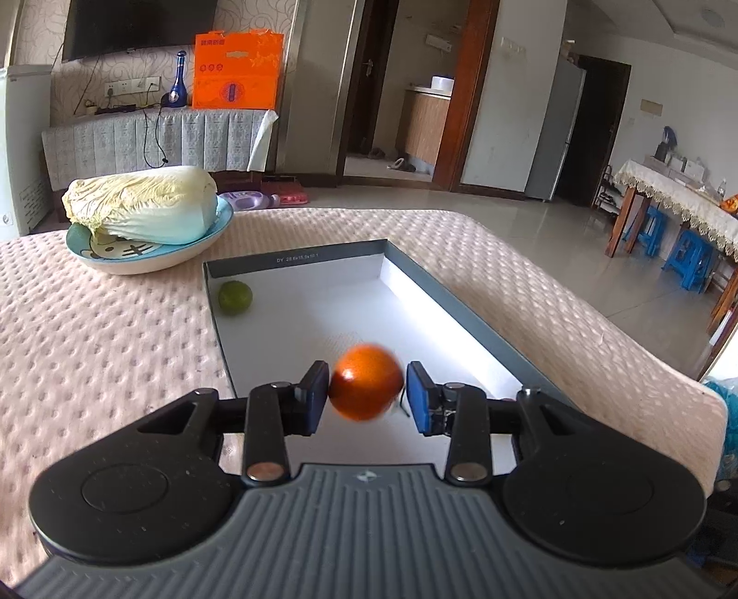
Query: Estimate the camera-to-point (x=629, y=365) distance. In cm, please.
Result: 28.7
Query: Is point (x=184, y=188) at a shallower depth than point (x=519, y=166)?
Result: Yes
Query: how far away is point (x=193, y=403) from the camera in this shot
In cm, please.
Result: 8.5
